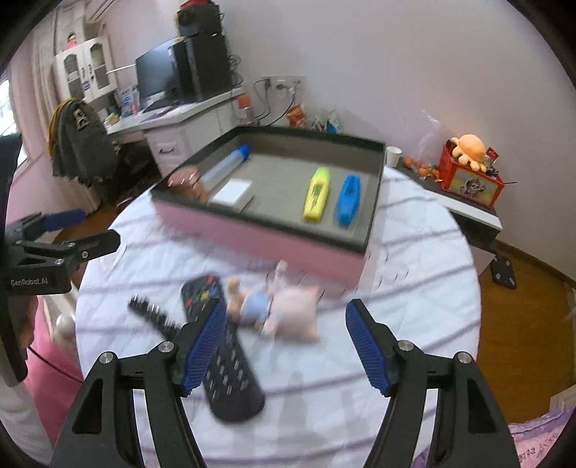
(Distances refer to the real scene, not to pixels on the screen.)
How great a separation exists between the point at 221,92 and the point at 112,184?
86.3 centimetres

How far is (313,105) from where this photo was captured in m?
1.00

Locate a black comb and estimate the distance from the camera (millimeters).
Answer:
[151, 313], 191 millimeters

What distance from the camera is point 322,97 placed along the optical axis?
949mm

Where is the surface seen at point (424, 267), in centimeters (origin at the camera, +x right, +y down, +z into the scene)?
(15.6, 2.3, 21.1)

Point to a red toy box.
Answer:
[472, 179]

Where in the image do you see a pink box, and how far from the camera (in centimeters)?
(259,237), 21.7 centimeters

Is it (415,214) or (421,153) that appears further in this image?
(421,153)

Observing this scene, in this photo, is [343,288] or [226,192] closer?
[343,288]

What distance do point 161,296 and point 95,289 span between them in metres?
0.12

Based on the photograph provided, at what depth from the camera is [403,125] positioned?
0.86 metres

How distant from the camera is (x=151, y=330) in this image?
0.606ft

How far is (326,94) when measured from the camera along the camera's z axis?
0.93 metres

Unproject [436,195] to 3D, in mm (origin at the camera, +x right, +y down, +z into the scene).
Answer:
(660, -222, 782)

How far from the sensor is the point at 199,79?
0.78m

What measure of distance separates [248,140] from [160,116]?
79.6cm

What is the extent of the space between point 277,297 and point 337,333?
0.06 metres

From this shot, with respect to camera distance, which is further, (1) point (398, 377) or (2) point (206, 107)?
(2) point (206, 107)

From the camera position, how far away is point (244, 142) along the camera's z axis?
15.57 inches

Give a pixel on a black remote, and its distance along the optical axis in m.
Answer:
[230, 381], 0.143 m

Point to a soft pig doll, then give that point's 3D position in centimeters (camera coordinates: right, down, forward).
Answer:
(284, 306), at (0.0, 4.6, 16.7)

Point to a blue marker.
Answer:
[348,200]

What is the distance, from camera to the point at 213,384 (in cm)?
14.2
